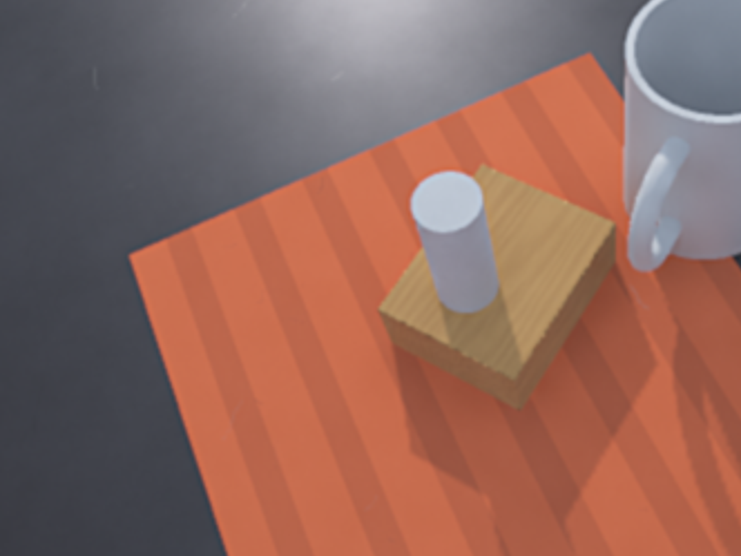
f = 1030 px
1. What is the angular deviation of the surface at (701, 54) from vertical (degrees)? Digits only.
0
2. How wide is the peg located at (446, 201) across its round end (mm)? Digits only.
27
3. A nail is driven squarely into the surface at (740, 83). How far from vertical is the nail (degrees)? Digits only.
90
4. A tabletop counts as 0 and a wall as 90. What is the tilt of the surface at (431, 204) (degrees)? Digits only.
0
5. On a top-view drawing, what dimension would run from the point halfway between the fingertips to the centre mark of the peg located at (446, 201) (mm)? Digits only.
193
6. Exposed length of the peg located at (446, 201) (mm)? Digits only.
63
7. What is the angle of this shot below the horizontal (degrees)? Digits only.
57
